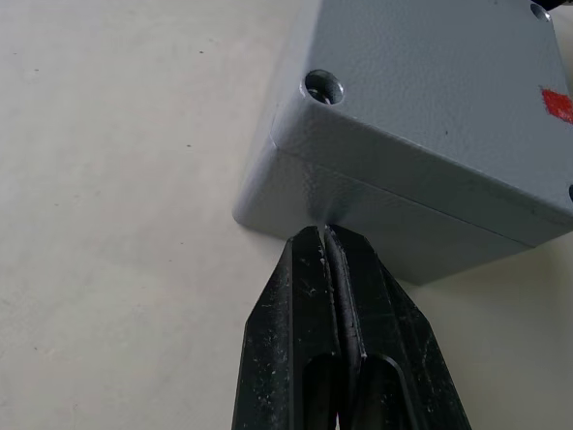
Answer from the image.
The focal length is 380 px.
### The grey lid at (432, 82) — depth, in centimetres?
7.9

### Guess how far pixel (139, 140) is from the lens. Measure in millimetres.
115

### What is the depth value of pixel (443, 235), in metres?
0.092

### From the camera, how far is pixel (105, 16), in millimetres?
130

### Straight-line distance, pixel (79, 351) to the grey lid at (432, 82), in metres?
0.100

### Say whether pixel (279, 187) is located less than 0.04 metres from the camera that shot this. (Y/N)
N

